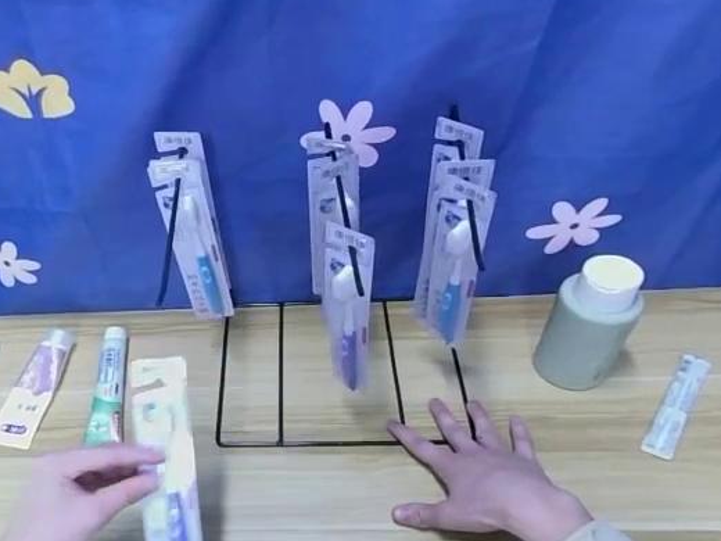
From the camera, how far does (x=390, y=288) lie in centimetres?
78.6

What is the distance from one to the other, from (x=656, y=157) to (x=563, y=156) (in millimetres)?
84

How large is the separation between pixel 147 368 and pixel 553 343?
40.8cm

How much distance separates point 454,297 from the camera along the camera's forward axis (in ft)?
1.959

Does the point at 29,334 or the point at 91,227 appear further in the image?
the point at 29,334

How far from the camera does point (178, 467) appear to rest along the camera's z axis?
478mm

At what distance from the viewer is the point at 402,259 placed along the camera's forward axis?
0.746 m

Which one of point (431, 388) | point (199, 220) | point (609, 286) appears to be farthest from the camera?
point (431, 388)

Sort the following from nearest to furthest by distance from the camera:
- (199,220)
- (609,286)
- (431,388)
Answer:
1. (199,220)
2. (609,286)
3. (431,388)

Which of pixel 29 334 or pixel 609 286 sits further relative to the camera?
pixel 29 334

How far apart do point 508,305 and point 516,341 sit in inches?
2.18

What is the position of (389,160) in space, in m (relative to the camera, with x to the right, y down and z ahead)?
(0.025, -0.114, 0.639)

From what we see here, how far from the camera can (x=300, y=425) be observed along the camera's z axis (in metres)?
0.663

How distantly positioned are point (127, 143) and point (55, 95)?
0.074 m

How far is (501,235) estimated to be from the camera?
74.8 centimetres

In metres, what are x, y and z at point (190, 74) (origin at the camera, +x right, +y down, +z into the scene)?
(-0.139, -0.180, 0.535)

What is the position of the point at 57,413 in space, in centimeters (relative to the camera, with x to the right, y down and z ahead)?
(-32.4, 17.2, 65.4)

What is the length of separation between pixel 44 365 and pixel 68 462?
0.286 m

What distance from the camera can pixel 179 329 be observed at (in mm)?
762

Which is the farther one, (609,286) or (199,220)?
(609,286)

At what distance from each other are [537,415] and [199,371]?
13.98 inches

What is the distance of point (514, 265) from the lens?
2.568 ft

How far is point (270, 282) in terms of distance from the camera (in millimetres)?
774
